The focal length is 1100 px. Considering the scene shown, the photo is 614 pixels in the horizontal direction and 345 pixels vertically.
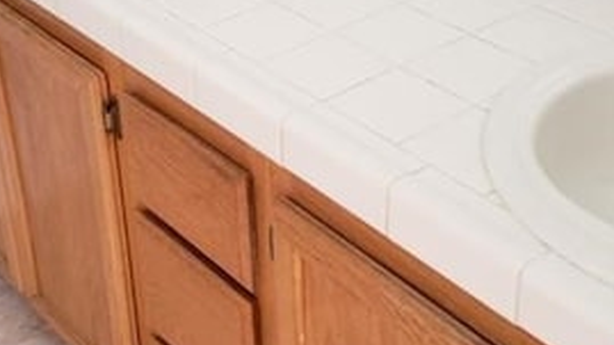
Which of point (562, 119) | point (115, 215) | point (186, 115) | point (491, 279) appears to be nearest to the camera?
point (491, 279)

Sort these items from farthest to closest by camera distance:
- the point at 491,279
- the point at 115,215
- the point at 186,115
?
1. the point at 115,215
2. the point at 186,115
3. the point at 491,279

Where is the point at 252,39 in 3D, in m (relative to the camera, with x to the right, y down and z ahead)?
(-0.06, -0.15, 1.22)

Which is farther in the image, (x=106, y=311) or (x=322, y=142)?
(x=106, y=311)

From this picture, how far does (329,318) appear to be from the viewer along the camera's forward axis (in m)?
1.18

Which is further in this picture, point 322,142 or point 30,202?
point 30,202

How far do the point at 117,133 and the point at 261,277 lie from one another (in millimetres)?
302

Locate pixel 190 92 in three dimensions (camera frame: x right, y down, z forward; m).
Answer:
(-0.13, -0.09, 1.22)

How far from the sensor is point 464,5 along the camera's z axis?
128 centimetres

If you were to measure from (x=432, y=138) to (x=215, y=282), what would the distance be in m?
0.43

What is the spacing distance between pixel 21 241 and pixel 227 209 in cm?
71

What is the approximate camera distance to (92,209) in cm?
159

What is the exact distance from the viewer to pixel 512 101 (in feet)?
3.54

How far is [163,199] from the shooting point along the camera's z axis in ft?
4.61

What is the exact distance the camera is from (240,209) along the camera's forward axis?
125 centimetres

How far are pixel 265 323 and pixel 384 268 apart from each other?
0.94 ft

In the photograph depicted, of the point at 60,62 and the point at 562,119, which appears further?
the point at 60,62

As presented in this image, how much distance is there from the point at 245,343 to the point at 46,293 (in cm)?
64

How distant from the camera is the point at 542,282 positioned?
0.88 meters

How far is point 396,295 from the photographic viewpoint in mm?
1062

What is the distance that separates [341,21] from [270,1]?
0.10 m

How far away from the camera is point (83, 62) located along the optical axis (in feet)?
4.73

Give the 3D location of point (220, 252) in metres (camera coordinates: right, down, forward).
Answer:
(-0.10, 0.10, 1.33)
